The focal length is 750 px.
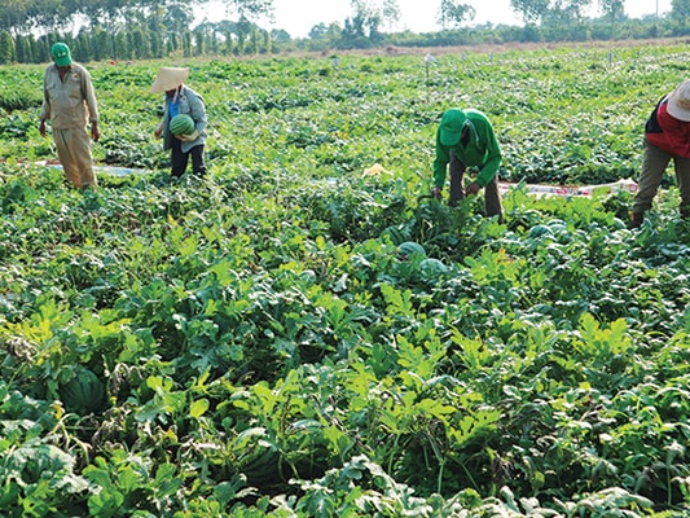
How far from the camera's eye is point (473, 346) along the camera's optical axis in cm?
406

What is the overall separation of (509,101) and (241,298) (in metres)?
13.7

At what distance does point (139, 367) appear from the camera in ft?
13.5

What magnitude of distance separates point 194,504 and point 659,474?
6.82ft

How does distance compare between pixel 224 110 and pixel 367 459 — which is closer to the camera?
pixel 367 459

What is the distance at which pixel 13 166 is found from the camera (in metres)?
10.1

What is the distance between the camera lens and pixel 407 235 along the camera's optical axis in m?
6.63

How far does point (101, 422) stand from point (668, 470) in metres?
2.81

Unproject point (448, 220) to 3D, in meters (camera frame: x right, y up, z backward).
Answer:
(0.92, 0.34, -6.64)

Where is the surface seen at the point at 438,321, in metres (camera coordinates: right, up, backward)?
(0.58, -0.39, -4.62)

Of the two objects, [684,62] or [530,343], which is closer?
[530,343]

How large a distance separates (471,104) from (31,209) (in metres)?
11.8

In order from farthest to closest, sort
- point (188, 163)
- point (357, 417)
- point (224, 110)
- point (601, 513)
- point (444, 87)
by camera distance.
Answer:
point (444, 87) > point (224, 110) > point (188, 163) > point (357, 417) > point (601, 513)

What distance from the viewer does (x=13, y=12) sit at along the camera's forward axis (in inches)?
2985

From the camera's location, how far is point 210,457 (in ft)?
11.7

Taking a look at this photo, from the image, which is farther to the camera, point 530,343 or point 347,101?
point 347,101

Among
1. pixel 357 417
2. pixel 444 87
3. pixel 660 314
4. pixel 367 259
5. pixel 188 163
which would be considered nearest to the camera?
pixel 357 417

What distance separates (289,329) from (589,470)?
1960 millimetres

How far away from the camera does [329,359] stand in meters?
4.37

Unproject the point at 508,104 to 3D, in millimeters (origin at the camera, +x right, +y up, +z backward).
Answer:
(3661, 3472, -16694)

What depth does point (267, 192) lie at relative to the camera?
8.45 m

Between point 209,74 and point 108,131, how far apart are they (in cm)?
1368

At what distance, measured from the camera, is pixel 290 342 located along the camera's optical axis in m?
4.48
